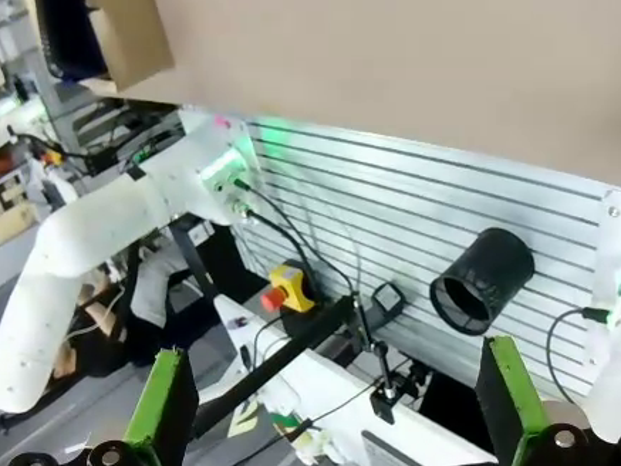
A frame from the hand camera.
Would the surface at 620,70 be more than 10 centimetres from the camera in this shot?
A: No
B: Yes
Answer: B
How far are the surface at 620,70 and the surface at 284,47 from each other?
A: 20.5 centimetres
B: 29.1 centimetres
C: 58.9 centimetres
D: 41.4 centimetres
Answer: B
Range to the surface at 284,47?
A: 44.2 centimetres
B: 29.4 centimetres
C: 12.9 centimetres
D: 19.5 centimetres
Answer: A
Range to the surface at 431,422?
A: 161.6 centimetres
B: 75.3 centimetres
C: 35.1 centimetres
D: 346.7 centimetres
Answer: B
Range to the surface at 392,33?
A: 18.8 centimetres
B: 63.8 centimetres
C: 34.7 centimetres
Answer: C
